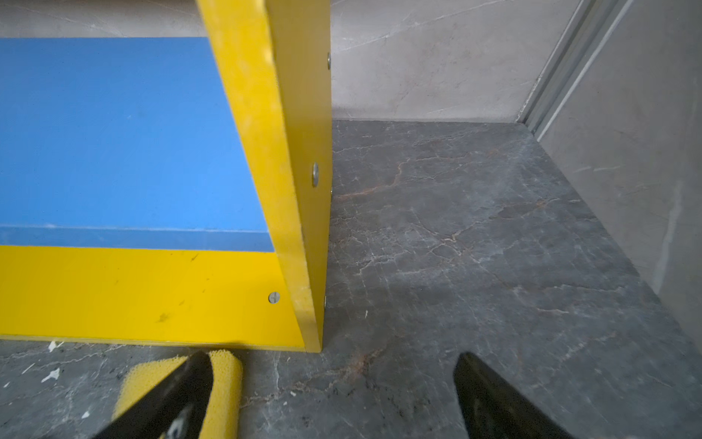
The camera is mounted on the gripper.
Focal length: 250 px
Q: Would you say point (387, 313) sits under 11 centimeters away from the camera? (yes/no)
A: no
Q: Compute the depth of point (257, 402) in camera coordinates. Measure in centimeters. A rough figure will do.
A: 18
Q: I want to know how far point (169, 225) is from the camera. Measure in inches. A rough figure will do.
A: 3
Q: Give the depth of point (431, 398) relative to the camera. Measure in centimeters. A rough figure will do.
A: 18
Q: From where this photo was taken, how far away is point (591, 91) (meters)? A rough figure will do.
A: 0.34
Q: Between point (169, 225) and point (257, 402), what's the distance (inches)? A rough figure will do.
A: 6
